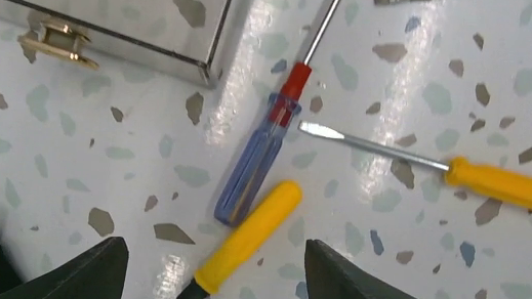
For the stubby yellow screwdriver at (246, 236) to get to the orange-handled screwdriver at (502, 184), it must be dragged across the image to the right.
The gripper lines up with the blue-and-red screwdriver at (256, 164) by moving to the right.
The way the blue-and-red screwdriver at (256, 164) must go, vertically in the frame, to land at the stubby yellow screwdriver at (246, 236) is down.
The vertical direction in the picture that takes the stubby yellow screwdriver at (246, 236) to the orange-handled screwdriver at (502, 184) is up.
